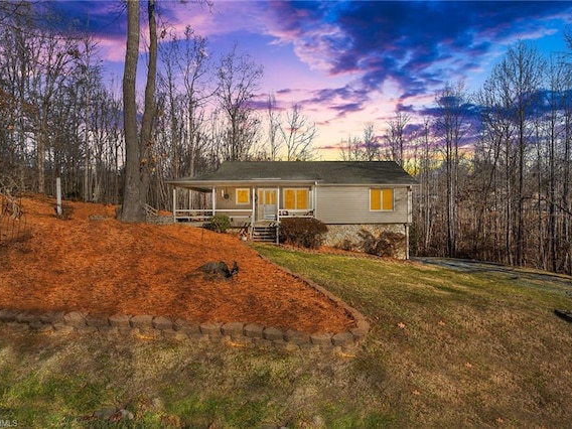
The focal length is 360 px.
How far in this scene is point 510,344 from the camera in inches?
219

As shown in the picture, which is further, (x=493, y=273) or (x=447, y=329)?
(x=493, y=273)

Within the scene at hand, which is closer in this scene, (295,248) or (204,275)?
(204,275)

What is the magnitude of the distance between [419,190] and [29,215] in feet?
120

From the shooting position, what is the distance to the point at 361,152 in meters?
44.1

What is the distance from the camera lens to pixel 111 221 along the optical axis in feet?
32.5

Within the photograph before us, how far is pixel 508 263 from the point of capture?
23.3 meters

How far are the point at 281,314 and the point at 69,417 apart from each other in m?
2.75

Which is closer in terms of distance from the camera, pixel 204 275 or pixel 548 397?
pixel 548 397

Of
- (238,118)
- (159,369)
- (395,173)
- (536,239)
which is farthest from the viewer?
(238,118)

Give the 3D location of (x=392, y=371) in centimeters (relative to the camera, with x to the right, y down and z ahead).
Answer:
(132, 195, 440)

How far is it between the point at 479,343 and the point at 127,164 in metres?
10.6

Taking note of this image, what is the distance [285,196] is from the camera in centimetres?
2054

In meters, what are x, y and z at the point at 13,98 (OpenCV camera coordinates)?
(-5.06, -2.16, 6.80)

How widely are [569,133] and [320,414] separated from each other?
27.4 metres

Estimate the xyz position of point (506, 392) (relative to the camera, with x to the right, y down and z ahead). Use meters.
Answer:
(2.69, 2.17, 4.28)

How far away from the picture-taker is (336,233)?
19.2 m

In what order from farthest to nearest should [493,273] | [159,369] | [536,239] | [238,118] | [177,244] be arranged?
1. [238,118]
2. [536,239]
3. [493,273]
4. [177,244]
5. [159,369]

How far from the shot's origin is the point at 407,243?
63.0ft

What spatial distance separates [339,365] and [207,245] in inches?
257

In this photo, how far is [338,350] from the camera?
15.2ft

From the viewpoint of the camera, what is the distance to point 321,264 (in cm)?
1047

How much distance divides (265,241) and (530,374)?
1322 cm
